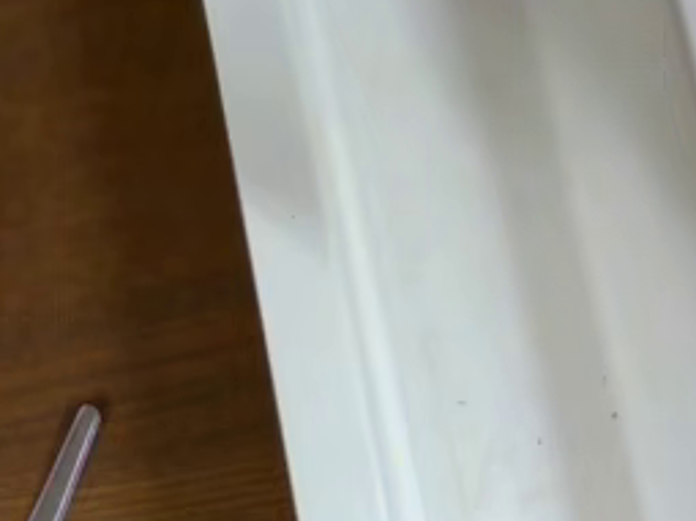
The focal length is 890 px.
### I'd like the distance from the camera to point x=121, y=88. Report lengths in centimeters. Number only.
23.4

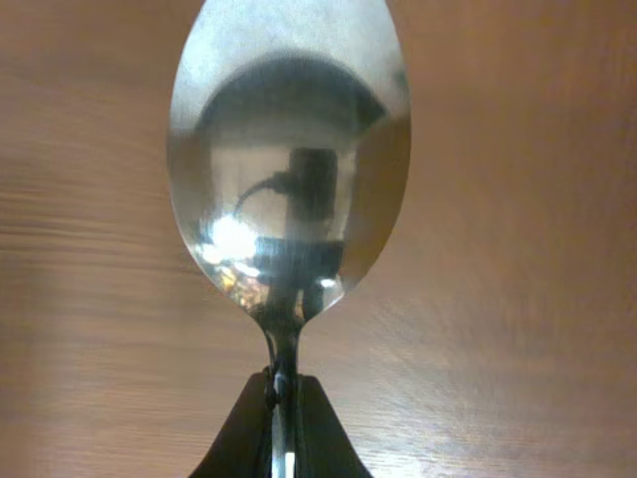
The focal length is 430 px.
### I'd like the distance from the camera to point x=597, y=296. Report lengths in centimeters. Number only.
23.3

